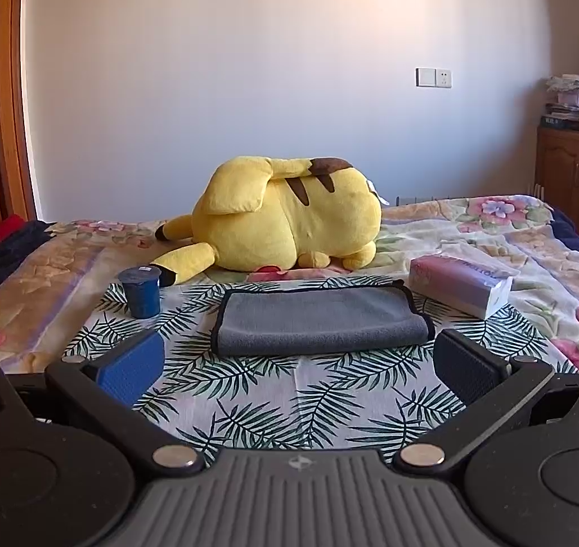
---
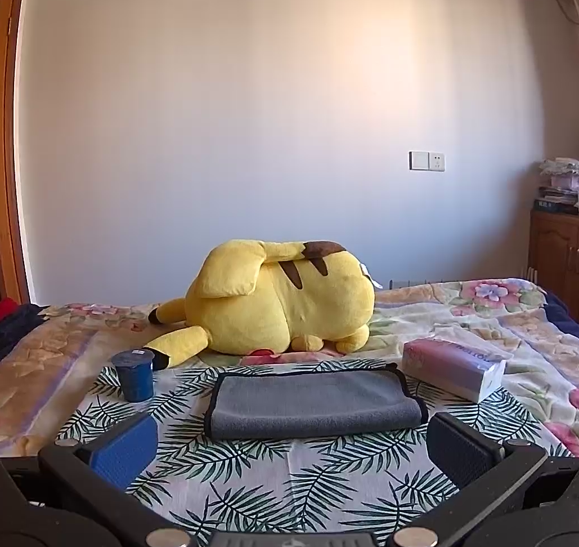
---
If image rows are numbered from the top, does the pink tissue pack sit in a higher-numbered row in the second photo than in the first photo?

Yes

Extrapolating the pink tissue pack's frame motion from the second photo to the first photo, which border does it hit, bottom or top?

Top

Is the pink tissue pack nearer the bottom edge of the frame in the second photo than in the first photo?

Yes

